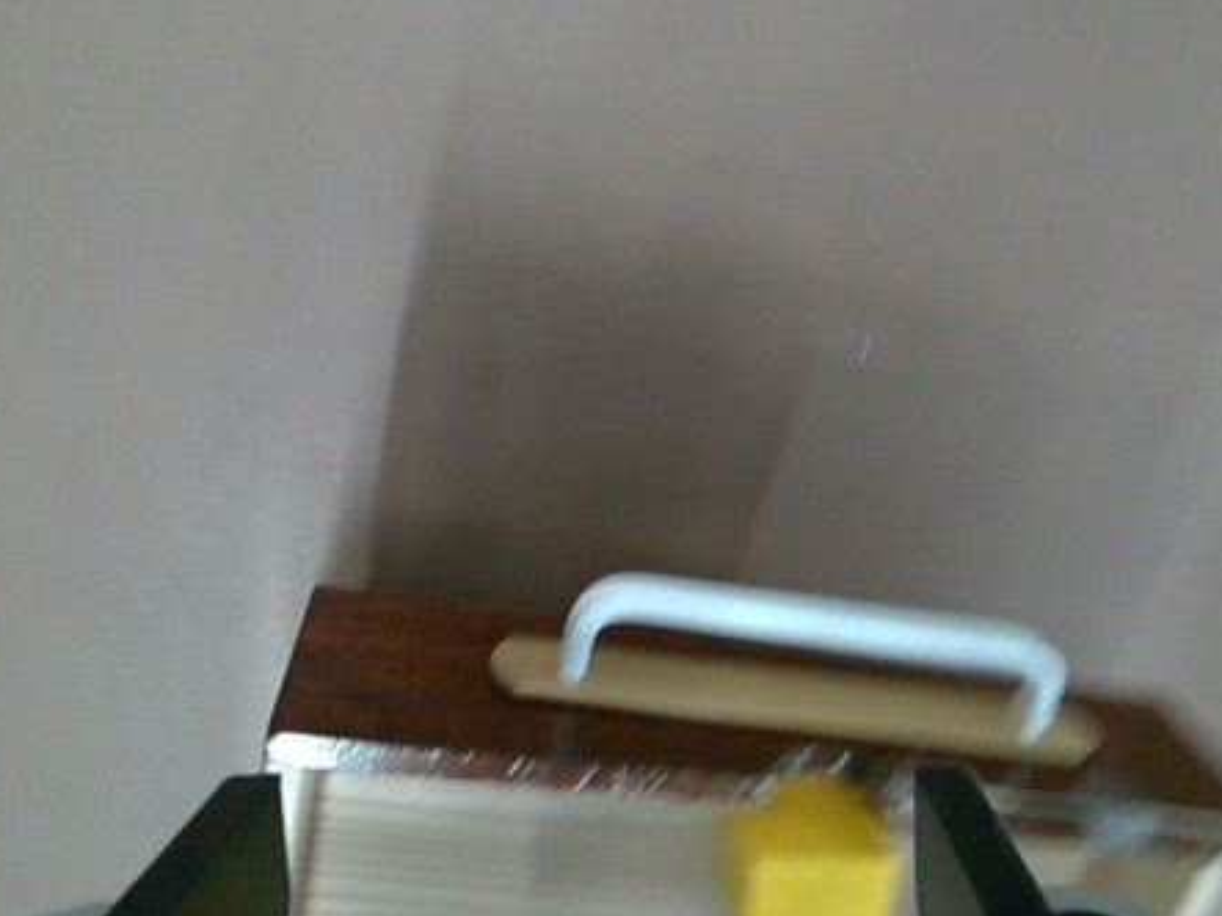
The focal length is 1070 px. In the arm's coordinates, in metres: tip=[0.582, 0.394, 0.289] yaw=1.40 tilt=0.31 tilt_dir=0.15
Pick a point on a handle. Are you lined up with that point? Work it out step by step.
Handle: at (873, 630)
Where the gripper would land: (565, 264)
Error right in the picture ~ 0.092 m
Error up in the picture ~ -0.088 m
Picture right, in the arm's axes = (cos(yaw), sin(yaw)) = (cos(1.40), sin(1.40)) = (0.170, 0.985)
Picture up, in the arm's axes = (-sin(yaw), cos(yaw)) = (-0.985, 0.170)
Move = error right * picture right + error up * picture up = 0.092 * (0.170, 0.985) + (-0.088) * (-0.985, 0.170) = (0.102, 0.076) m
Goal = tip + move = (0.582, 0.394) + (0.102, 0.076) = (0.684, 0.470) m
Distance to move = sqrt(0.102**2 + 0.076**2) = 0.127 m
Lined up (within 0.02 m)? 0.127 >= 0.02, so no
